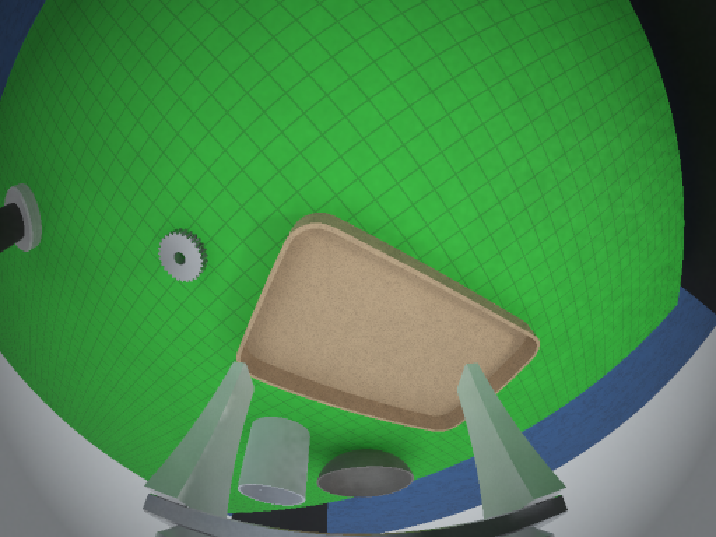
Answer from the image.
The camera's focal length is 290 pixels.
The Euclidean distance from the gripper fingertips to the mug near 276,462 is 10.8 in.
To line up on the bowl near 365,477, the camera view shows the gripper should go down.
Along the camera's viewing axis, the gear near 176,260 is 8.6 in out.
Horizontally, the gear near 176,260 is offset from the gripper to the left.
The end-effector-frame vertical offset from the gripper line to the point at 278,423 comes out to 9.7 in down.
